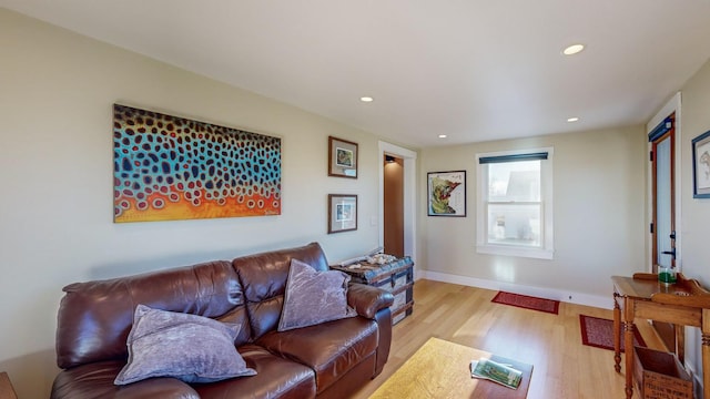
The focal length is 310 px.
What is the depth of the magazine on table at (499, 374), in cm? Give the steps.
Endpoints: (469, 365), (521, 379)
True size ≈ 29.1 cm
Apparent size = √((521 − 469)² + (379 − 365)²) = 54 px
Depth = focal length × true size / apparent size = 310 × 29.1 / 54 = 167.1 cm
